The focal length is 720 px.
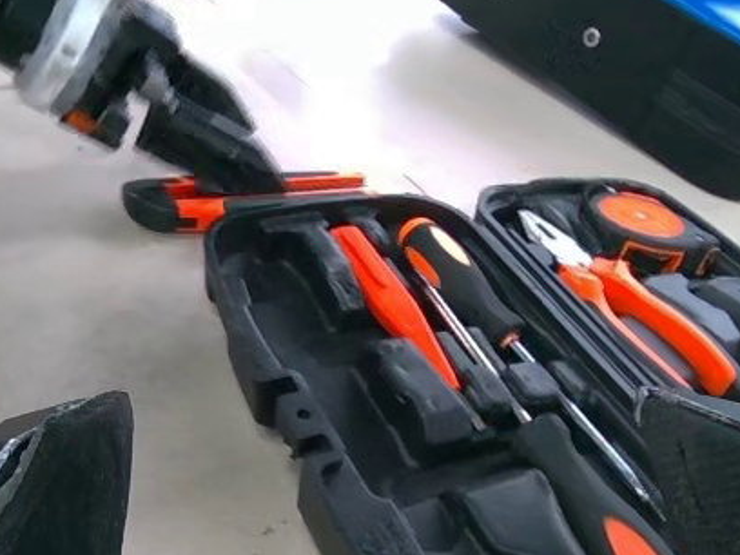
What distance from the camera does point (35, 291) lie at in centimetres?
28.1

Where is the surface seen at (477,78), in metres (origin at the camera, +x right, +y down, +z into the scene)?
(0.079, -0.145, 0.548)

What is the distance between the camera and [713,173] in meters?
0.469

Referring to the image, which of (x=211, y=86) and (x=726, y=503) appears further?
(x=211, y=86)

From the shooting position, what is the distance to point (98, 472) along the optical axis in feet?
0.272

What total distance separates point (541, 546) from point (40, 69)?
254 millimetres

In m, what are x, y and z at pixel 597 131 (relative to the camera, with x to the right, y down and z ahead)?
(0.155, -0.099, 0.515)

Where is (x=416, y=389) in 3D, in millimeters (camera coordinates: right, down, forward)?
(17, 41, 262)

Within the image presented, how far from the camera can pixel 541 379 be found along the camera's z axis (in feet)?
0.917

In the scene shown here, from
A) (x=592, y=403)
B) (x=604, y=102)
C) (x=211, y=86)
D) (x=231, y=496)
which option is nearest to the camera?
(x=231, y=496)

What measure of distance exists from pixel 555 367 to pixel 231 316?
0.130 m

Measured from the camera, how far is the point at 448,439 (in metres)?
0.254

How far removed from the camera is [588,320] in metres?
0.302

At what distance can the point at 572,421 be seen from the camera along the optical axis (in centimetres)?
27.5

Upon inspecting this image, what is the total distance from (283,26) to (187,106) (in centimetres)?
26.7

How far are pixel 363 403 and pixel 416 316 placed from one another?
4.7 centimetres

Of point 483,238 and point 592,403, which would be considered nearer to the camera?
point 592,403

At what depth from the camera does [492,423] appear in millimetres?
265

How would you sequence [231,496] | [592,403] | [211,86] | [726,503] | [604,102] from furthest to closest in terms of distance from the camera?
[604,102] → [211,86] → [592,403] → [231,496] → [726,503]

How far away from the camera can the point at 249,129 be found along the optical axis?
1.117ft

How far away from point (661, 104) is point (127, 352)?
0.371 meters

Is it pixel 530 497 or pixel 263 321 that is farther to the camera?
pixel 263 321

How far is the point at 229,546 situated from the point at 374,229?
165mm
